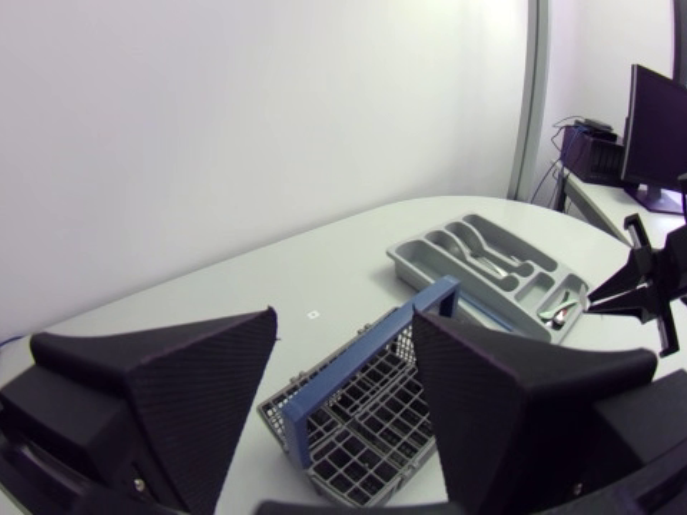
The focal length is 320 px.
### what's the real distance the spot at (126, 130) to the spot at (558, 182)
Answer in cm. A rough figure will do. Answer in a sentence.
Going straight from the spot at (126, 130) to the spot at (558, 182) covers 162 centimetres.

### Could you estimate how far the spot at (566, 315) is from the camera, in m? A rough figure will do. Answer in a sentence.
Measured from the camera, the spot at (566, 315) is 0.50 metres away.

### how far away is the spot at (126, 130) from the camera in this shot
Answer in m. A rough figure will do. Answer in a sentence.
From the viewpoint of this photo, the spot at (126, 130) is 0.47 metres away.

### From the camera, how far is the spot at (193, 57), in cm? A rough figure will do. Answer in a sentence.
The spot at (193, 57) appears at a camera distance of 48 centimetres.

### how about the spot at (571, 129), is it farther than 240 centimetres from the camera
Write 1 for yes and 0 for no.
0

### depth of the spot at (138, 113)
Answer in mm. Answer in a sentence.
The z-distance from the camera to the spot at (138, 113) is 470 millimetres.

